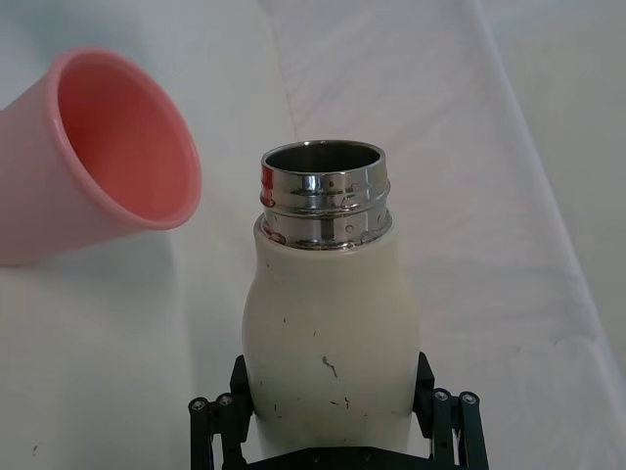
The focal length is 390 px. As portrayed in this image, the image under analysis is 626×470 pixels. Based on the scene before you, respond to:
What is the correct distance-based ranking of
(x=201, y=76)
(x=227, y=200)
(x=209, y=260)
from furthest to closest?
1. (x=201, y=76)
2. (x=227, y=200)
3. (x=209, y=260)

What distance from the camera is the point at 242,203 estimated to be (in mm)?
371

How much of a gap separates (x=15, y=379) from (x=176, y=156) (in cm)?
11.1

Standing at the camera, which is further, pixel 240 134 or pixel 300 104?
pixel 300 104

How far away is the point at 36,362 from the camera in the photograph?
0.533ft

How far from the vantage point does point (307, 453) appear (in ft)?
0.419

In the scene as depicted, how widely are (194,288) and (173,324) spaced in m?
0.035

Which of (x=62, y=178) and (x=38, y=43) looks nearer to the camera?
(x=62, y=178)

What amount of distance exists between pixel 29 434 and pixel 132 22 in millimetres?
287

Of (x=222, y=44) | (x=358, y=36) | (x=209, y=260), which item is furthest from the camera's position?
(x=358, y=36)

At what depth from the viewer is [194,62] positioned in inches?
14.50

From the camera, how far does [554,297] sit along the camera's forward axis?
43.6 centimetres

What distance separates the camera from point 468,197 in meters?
0.484

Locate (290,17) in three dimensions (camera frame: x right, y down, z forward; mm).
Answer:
(-40, -358, 610)

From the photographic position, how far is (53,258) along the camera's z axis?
183 mm

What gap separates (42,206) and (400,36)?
536mm

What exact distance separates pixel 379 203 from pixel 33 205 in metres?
0.111

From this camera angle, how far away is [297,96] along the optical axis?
1.947 feet

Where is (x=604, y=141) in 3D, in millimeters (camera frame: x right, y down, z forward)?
(397, -137, 524)

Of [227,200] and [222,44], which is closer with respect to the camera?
[227,200]

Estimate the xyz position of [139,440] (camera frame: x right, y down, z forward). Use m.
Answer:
(-0.090, 0.101, 0.195)

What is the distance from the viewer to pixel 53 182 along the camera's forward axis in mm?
116

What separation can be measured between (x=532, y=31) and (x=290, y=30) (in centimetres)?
36.9
